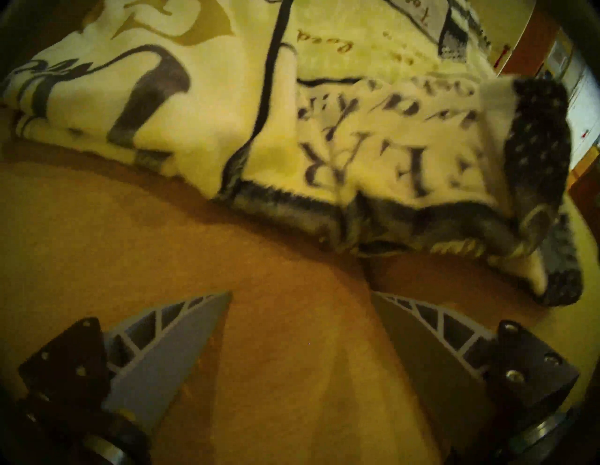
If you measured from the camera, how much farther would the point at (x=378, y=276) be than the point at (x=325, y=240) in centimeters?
3.5 centimetres
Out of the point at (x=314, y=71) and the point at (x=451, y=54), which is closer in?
the point at (x=314, y=71)
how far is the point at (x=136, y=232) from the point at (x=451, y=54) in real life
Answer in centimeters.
58.0 centimetres
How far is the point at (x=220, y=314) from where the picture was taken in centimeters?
10.5 centimetres
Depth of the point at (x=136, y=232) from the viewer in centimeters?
11.6 centimetres
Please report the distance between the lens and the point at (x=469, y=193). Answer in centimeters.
12.7 centimetres
